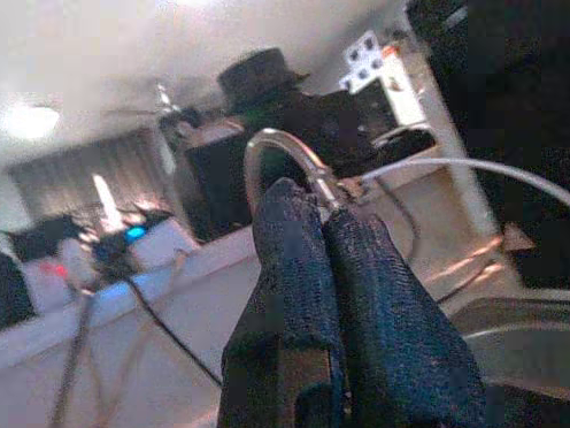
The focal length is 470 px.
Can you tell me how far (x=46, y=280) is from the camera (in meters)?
0.57

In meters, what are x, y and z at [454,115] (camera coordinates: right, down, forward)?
(0.242, -0.140, 0.658)

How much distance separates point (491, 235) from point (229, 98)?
0.51m

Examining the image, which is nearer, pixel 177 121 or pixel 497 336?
pixel 497 336

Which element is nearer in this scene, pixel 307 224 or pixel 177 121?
pixel 307 224

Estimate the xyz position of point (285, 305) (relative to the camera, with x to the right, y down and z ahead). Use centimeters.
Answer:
(0.0, 1.3, 6.5)

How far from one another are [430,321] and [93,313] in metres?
0.53

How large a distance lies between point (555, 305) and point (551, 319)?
3.1 centimetres

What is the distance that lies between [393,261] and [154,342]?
0.53 metres

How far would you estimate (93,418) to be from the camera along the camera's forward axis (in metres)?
0.52

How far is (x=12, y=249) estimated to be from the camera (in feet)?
1.87

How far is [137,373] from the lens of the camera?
1.792 feet

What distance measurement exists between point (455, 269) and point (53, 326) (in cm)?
60.2

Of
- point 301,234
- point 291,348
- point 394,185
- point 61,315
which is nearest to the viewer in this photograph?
point 291,348

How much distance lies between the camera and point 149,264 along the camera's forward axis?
1.787 feet

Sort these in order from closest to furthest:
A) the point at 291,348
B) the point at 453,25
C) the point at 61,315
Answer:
1. the point at 291,348
2. the point at 61,315
3. the point at 453,25

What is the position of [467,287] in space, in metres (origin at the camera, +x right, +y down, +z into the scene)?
(0.296, 0.119, 0.754)

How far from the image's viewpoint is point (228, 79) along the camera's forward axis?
86.1 centimetres

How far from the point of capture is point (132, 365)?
21.34 inches

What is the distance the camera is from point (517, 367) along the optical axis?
1.930 ft

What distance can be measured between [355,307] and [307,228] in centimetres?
2.0

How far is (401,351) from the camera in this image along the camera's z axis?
0.06 meters

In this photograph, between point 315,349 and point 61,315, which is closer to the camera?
point 315,349
